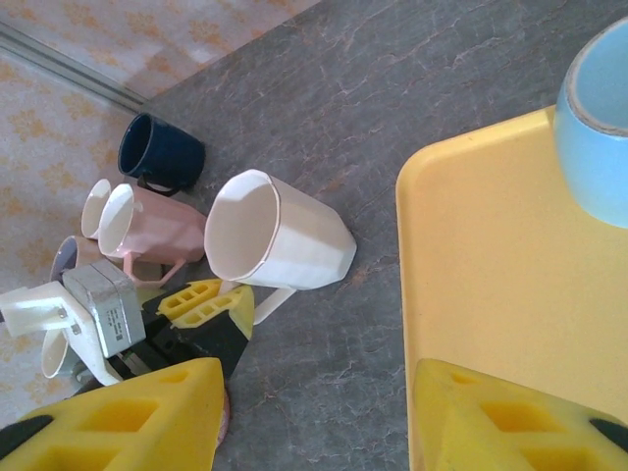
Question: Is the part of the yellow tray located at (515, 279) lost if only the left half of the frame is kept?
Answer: yes

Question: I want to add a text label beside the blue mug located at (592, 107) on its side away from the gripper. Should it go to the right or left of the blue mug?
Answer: right

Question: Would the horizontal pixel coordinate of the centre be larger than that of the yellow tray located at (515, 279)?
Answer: no

